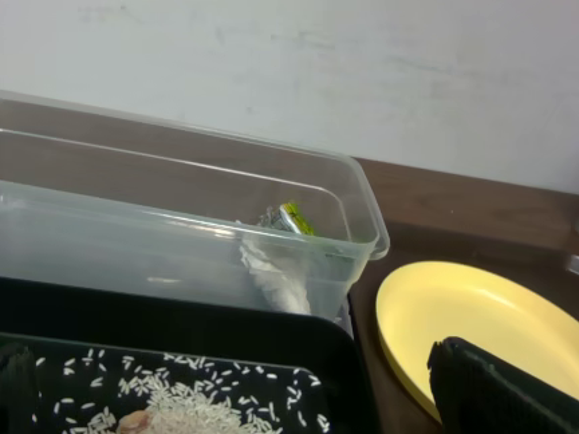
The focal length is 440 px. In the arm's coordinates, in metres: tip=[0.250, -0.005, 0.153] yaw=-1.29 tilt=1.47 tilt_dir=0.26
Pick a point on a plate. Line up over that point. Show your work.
Plate: at (444, 300)
Spot straight below the gripper: below the image
Offset right in the image: about 0.216 m
Offset up in the image: about 0.216 m
Image right, in the arm's axes = (cos(yaw), sin(yaw)) = (cos(-1.29), sin(-1.29)) = (0.277, -0.961)
Image up, in the arm's axes = (-sin(yaw), cos(yaw)) = (0.961, 0.277)
Move = offset right * image right + offset up * image up = 0.216 * (0.277, -0.961) + 0.216 * (0.961, 0.277) = (0.267, -0.148) m
New position = tip + move = (0.250, -0.005) + (0.267, -0.148) = (0.517, -0.153) m
Length of the move = sqrt(0.267^2 + (-0.148)^2) = 0.305 m
Lined up before moving (within 0.02 m)? 0.305 >= 0.02, so no
